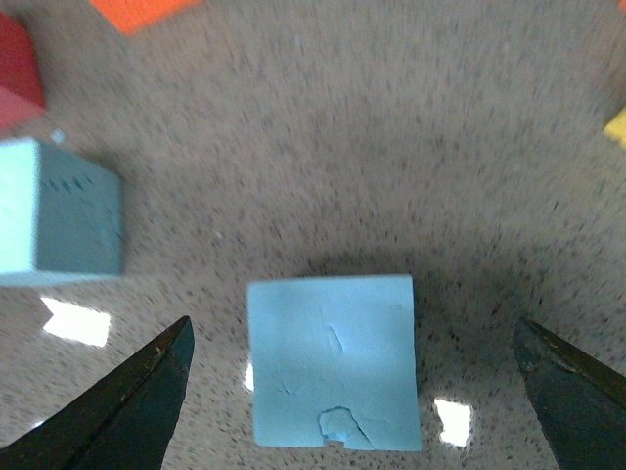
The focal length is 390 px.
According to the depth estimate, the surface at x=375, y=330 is 12 cm from the camera.
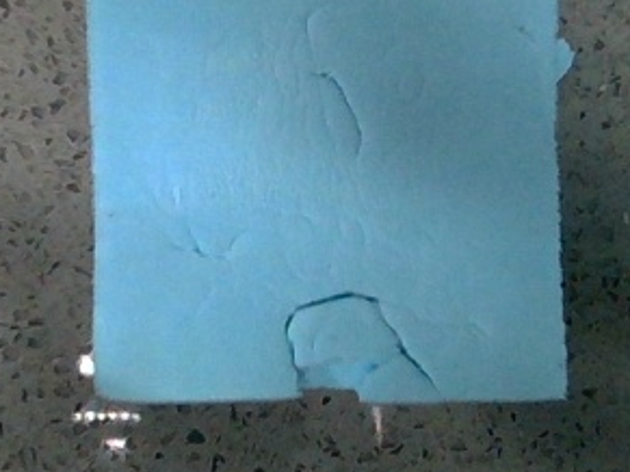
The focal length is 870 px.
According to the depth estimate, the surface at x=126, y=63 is 10 cm from the camera.
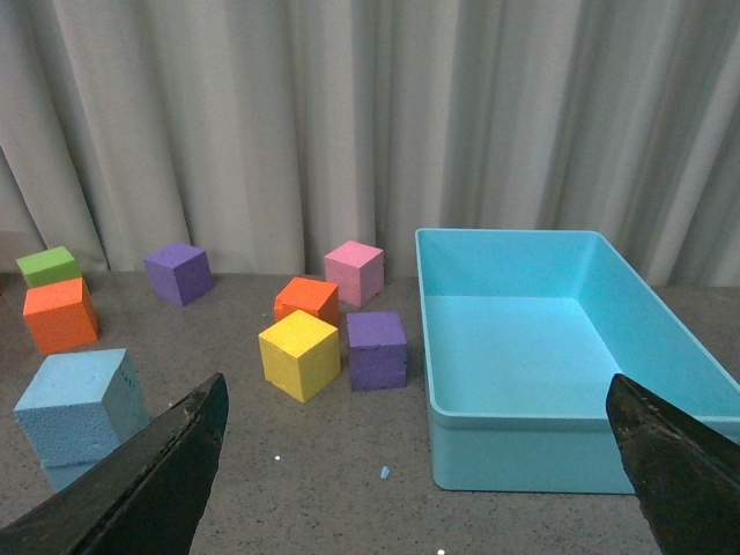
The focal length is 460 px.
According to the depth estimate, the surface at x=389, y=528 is 35 cm from the camera.
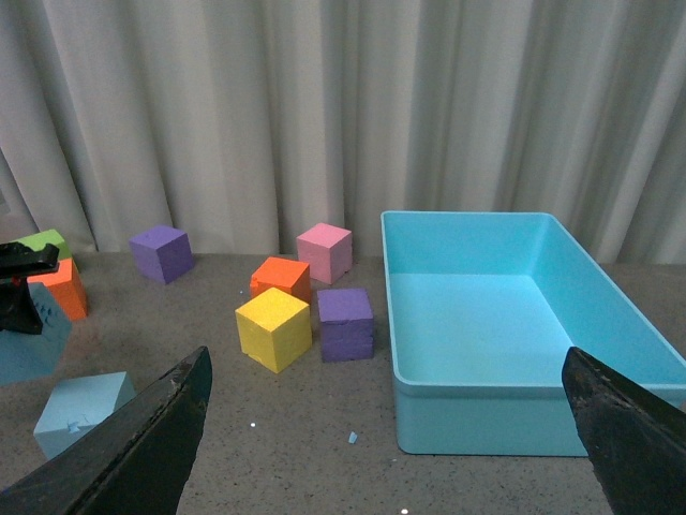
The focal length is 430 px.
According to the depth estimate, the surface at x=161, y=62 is 59 cm from the camera.
